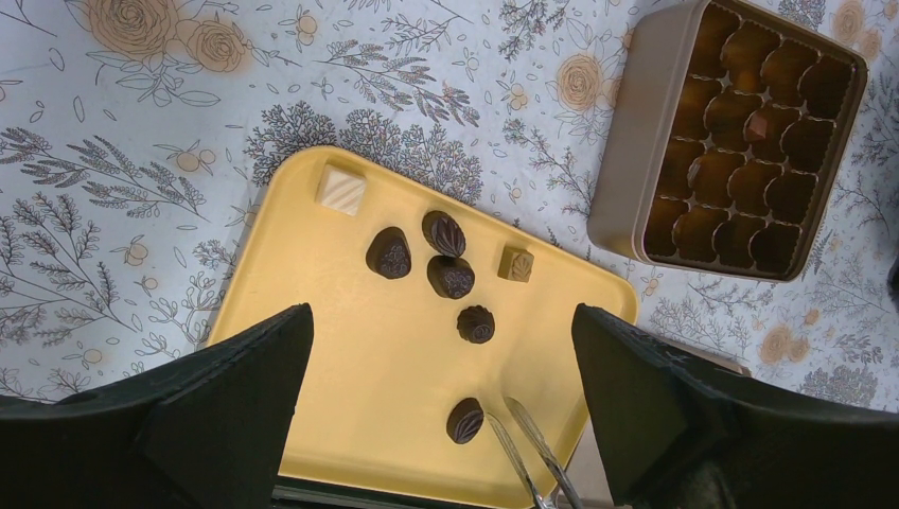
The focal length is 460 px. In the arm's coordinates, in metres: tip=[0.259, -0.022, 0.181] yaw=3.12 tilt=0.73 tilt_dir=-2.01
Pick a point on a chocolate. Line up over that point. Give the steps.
Chocolate: pixel (451, 276)
Where the gripper would land: (360, 236)
Gap right in the picture ≈ 0.059 m
Gap up in the picture ≈ -0.028 m
Picture right, in the arm's axes = (cos(yaw), sin(yaw)) = (cos(3.12), sin(3.12)) = (-1.000, 0.022)
Picture up, in the arm's axes = (-sin(yaw), cos(yaw)) = (-0.022, -1.000)
Move = gap right * picture right + gap up * picture up = 0.059 * (-1.000, 0.022) + (-0.028) * (-0.022, -1.000) = (-0.058, 0.029) m
New position = tip + move = (0.259, -0.022) + (-0.058, 0.029) = (0.201, 0.007) m
Length of the move = sqrt((-0.058)^2 + 0.029^2) = 0.065 m
Already lined up (within 0.02 m)? 0.065 >= 0.02, so no
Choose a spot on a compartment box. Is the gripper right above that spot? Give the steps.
Compartment box: pixel (732, 138)
Where the gripper would land: (360, 236)
Gap right in the picture ≈ 0.273 m
Gap up in the picture ≈ 0.068 m
Picture right, in the arm's axes = (cos(yaw), sin(yaw)) = (cos(3.12), sin(3.12)) = (-1.000, 0.022)
Picture up, in the arm's axes = (-sin(yaw), cos(yaw)) = (-0.022, -1.000)
Move = gap right * picture right + gap up * picture up = 0.273 * (-1.000, 0.022) + 0.068 * (-0.022, -1.000) = (-0.274, -0.062) m
New position = tip + move = (0.259, -0.022) + (-0.274, -0.062) = (-0.015, -0.084) m
Length of the move = sqrt((-0.274)^2 + (-0.062)^2) = 0.281 m
Lined up (within 0.02 m)? 0.281 >= 0.02, so no
